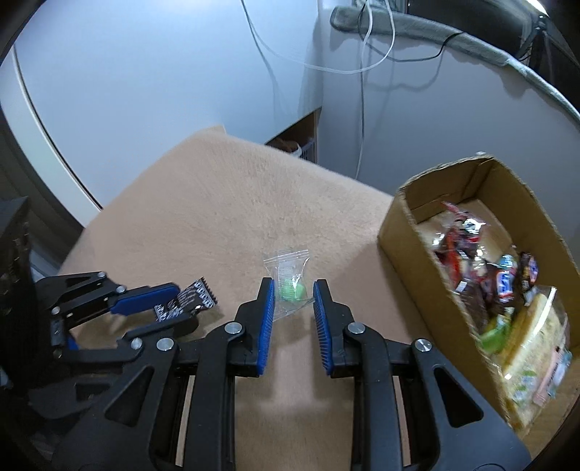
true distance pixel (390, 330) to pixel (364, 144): 60 cm
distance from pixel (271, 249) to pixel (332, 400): 13 cm
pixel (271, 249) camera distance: 19 cm
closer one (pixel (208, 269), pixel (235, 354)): Pixel (235, 354)
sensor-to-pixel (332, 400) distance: 12 cm
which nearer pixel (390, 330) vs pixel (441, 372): Pixel (441, 372)
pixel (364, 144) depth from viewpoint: 62 cm
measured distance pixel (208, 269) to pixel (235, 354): 12 cm
